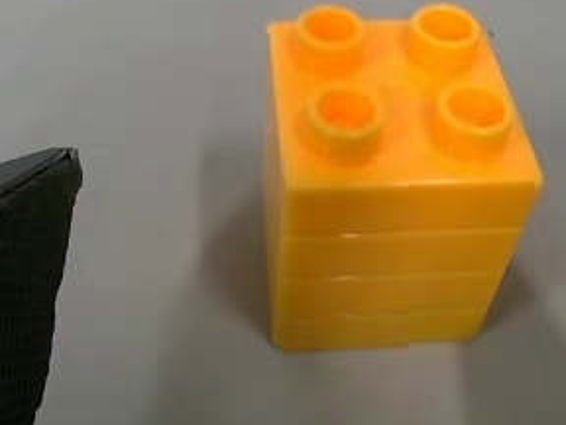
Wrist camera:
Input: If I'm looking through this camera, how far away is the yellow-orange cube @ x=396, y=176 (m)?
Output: I'd estimate 0.099 metres.
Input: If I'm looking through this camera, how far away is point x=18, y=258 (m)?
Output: I'd estimate 0.078 metres.
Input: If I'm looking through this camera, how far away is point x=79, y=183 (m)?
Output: I'd estimate 0.101 metres.
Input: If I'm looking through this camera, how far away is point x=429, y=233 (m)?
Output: I'd estimate 0.105 metres.
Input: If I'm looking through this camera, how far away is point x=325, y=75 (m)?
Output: I'd estimate 0.107 metres.
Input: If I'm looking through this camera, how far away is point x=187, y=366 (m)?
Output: I'd estimate 0.121 metres.
